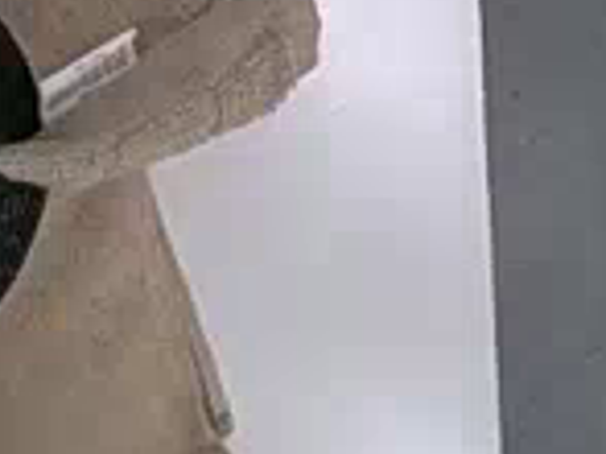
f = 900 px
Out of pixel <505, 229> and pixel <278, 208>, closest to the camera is pixel <278, 208>.
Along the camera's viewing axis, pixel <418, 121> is 0.471m out.
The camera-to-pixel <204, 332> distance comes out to 0.433m.
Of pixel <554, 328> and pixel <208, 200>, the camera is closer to pixel <208, 200>.
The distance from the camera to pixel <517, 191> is 1.963m.
